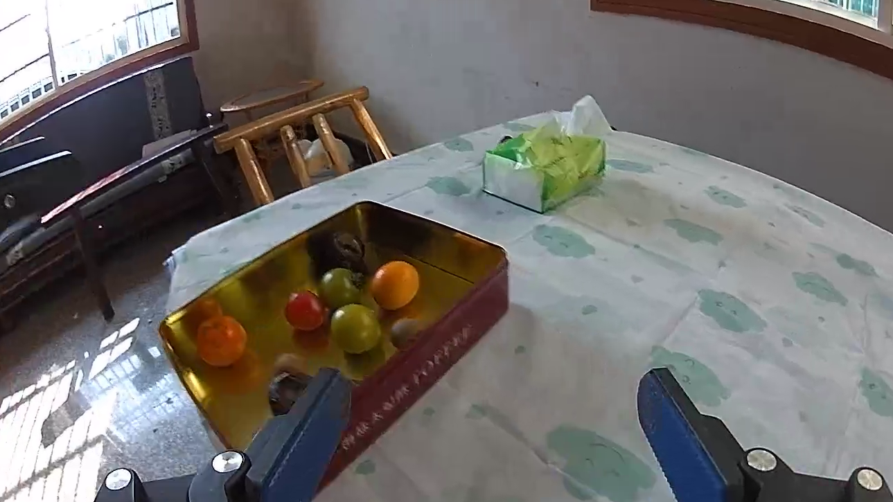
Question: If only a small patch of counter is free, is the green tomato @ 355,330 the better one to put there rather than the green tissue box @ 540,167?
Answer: yes

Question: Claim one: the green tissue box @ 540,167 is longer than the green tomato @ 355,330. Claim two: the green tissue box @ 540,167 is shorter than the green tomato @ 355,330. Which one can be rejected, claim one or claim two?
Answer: claim two

